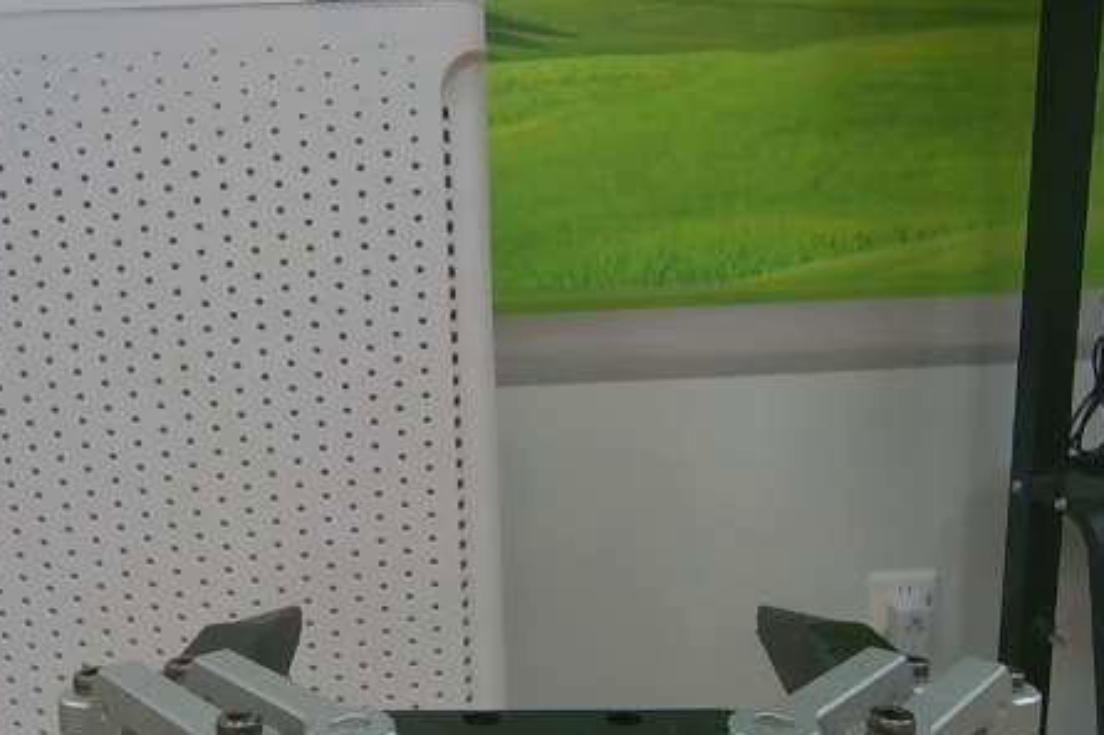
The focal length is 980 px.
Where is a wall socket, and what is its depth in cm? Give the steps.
Position in the image: (904, 597)
Edge pixels: (870, 613), (934, 613)
Apparent span = 934 − 870 = 64 px
Actual span ≈ 7.7 cm
Depth = focal length × actual span / apparent span = 980 × 7.7 / 64 = 117.9 cm
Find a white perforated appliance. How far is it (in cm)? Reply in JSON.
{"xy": [90, 241], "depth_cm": 60.6}
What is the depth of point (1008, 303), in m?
1.16
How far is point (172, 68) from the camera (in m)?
0.59
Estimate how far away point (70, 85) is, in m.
0.59
